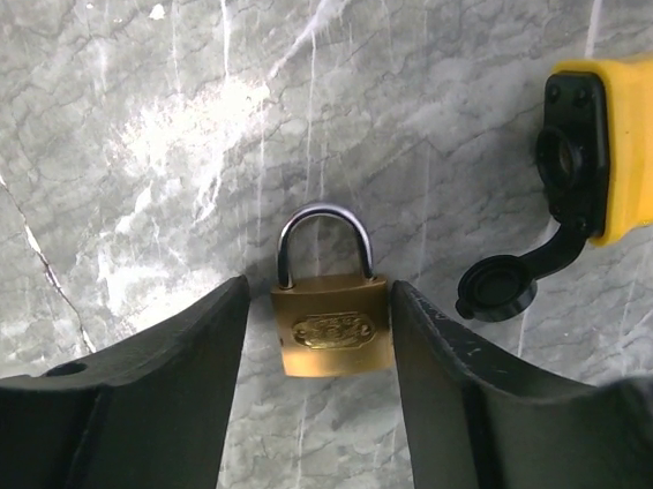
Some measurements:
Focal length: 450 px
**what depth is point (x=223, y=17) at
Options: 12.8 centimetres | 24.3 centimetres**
12.8 centimetres

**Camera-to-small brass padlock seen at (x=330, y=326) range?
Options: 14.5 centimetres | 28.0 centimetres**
14.5 centimetres

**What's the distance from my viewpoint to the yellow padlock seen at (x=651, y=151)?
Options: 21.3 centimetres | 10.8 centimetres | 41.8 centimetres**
10.8 centimetres

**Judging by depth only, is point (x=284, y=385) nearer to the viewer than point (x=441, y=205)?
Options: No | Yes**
No

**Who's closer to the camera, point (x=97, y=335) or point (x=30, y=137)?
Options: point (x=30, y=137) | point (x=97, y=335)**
point (x=30, y=137)

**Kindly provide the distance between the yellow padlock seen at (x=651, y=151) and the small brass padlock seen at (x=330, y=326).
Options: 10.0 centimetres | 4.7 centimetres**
10.0 centimetres

